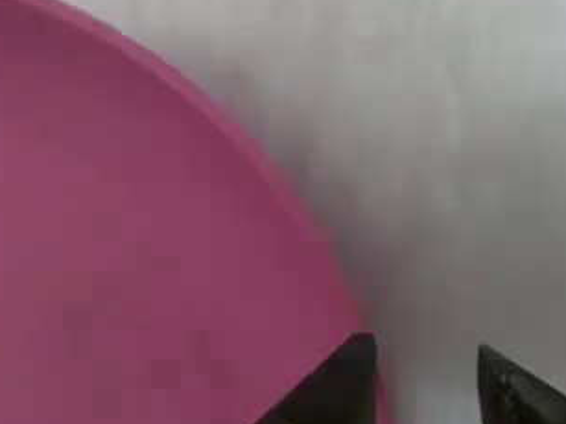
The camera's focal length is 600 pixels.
Question: Along the viewing direction, how far away is the magenta plate located at (8, 229) in inches? Digits only.
Answer: 6.2

Question: Depth reading at the surface at (87, 159) in inches? Digits only.
Answer: 5.8

Question: What's the range from the camera to the surface at (161, 281) in inches? Digits only.
Answer: 5.7

Question: How far does the surface at (135, 203) lie from the point of view of this shot in inches? Digits only.
Answer: 5.7

Question: Work out how far the surface at (229, 292) is from the camera's viewpoint. Report lengths in inches. Digits only.
Answer: 5.4

Question: What's the camera's distance to the surface at (445, 423) in inches? Digits only.
Answer: 4.6

Question: How far is the surface at (323, 131) from me, looking through this camera in inches? Digits only.
Answer: 4.9

